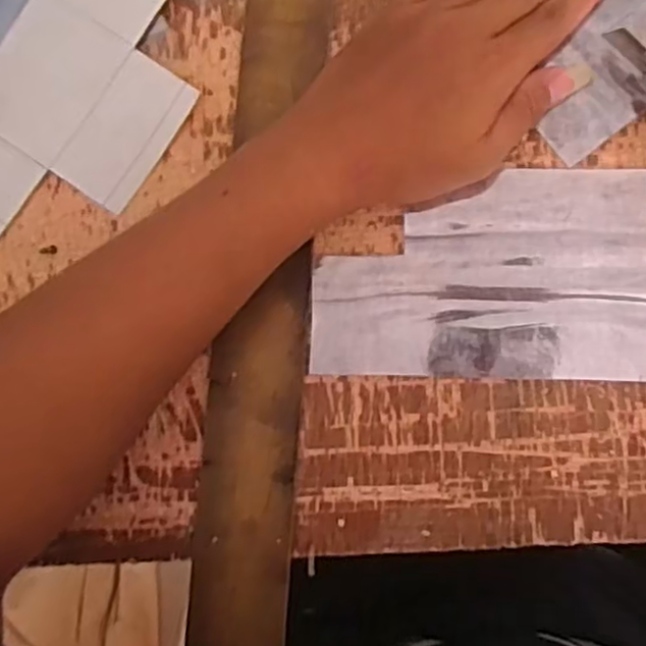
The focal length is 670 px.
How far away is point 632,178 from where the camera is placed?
316 millimetres

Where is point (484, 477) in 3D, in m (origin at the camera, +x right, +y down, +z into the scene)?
(0.081, 0.075, 0.336)

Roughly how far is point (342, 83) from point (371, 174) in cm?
4.6

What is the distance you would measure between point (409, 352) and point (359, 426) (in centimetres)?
4.4

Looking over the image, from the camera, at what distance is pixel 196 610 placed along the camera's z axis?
36.9 cm

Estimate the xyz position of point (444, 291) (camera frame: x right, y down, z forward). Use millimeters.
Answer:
(62, -16, 336)

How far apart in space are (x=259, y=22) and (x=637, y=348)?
0.261 meters

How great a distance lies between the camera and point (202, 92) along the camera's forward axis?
359 millimetres

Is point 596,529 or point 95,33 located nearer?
point 596,529

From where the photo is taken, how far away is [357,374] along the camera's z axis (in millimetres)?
349

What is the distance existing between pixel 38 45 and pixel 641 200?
1.074 feet

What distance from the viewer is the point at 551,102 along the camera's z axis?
31.5 cm

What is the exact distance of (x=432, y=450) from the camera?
1.121 feet

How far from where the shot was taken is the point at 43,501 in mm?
324

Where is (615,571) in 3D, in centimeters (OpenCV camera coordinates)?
(22.6, 18.9, 52.0)

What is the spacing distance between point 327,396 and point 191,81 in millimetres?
181

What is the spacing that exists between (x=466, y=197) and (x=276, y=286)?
10.8 cm

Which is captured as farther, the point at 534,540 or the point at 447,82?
the point at 534,540

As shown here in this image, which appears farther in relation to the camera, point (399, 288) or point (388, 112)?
point (399, 288)

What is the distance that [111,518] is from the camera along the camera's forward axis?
1.227 feet

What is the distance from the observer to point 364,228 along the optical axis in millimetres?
347

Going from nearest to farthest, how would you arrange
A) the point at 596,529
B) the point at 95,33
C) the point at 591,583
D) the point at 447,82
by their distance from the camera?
the point at 447,82 < the point at 596,529 < the point at 95,33 < the point at 591,583

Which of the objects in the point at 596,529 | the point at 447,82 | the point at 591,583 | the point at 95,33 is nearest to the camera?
the point at 447,82
